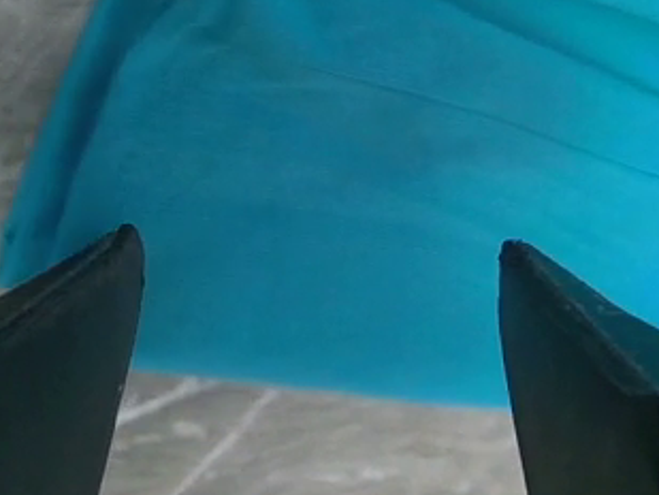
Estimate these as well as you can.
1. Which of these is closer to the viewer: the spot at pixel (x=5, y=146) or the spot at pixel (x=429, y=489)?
The spot at pixel (x=5, y=146).
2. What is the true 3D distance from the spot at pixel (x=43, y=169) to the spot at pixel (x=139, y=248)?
2.5 cm.
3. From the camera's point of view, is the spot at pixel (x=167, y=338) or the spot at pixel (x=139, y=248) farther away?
The spot at pixel (x=167, y=338).
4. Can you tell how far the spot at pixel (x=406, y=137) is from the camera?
17.5 cm.
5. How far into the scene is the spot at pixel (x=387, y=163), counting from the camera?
17.7 cm.
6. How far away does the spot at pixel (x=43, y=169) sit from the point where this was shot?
15.7 cm.
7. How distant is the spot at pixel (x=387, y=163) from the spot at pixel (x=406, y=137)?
0.7 cm.
